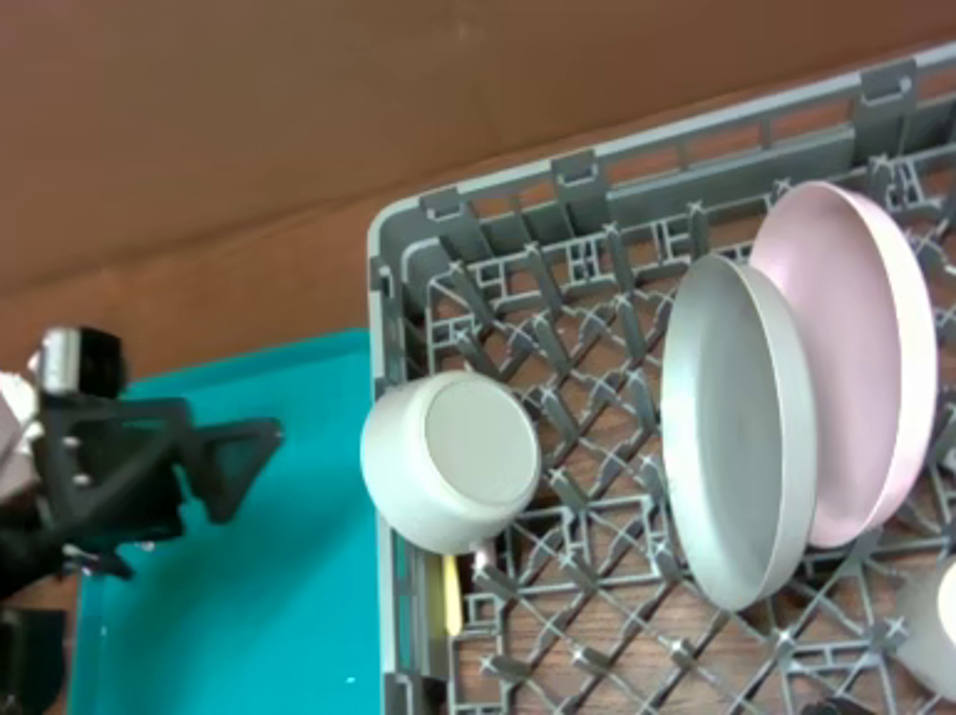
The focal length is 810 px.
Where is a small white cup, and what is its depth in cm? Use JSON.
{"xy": [450, 450], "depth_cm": 48.0}
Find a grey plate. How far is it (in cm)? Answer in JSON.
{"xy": [736, 376], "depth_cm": 43.5}
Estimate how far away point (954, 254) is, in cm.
51.3
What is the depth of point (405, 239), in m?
0.593
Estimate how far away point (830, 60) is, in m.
0.587
